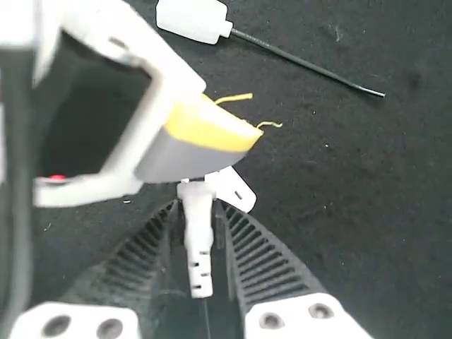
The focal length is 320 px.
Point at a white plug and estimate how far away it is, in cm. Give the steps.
Pixel: (198, 20)
Opposite edges: (157, 22), (231, 22)
Size in pixels = 231 - 157 = 74 px
Real size ~ 5.8 cm
Distance = focal length * real size / size in pixels = 320 * 5.8 / 74 = 25.1 cm
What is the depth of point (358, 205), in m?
0.22
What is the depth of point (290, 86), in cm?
25.2
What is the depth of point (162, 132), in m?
0.08
